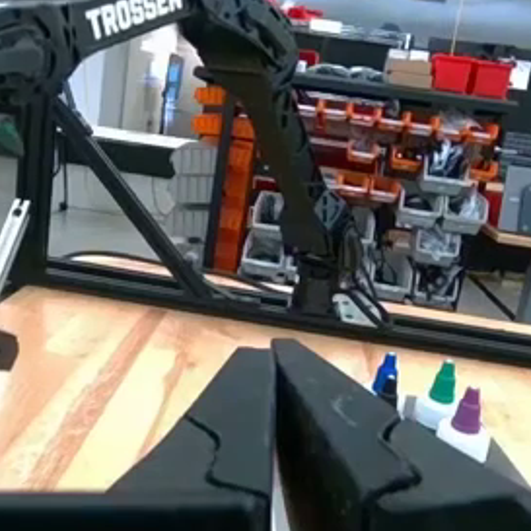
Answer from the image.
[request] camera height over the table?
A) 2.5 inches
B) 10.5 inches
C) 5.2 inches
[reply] B)
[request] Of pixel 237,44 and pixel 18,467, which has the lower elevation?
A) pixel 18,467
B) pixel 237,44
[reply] A)
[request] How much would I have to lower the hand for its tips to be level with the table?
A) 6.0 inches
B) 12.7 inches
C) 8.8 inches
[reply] C)
